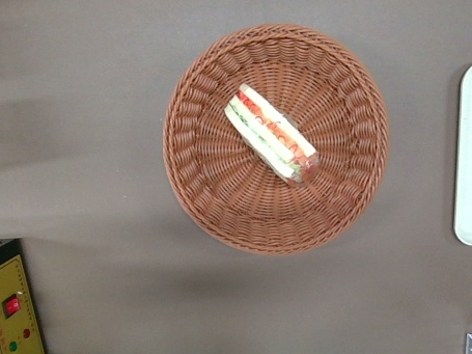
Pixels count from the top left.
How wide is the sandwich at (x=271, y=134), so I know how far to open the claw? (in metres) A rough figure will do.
Looks like 0.05 metres.
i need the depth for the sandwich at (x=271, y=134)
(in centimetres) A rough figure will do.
Its depth is about 48 centimetres.
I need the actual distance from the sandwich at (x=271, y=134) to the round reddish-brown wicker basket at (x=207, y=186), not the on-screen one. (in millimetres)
Around 141 millimetres.
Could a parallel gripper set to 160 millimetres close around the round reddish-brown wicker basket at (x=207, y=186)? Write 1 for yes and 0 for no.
0
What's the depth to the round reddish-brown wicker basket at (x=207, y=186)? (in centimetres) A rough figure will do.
About 57 centimetres from the camera.
